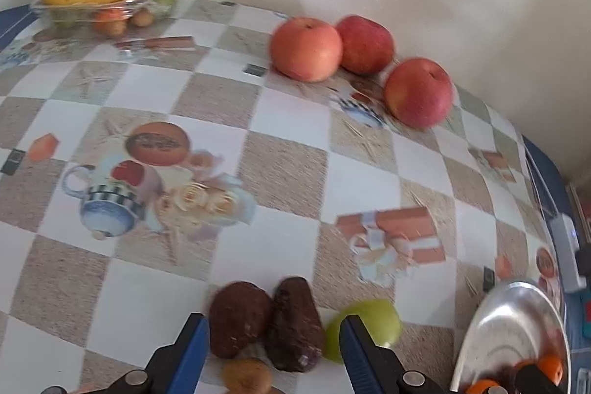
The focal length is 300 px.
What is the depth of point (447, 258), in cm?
22.9
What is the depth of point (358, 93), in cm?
29.4
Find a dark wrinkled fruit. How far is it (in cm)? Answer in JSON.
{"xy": [295, 339], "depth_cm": 14.8}
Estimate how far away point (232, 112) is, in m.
0.234
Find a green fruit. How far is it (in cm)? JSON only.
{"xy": [379, 316], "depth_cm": 16.5}
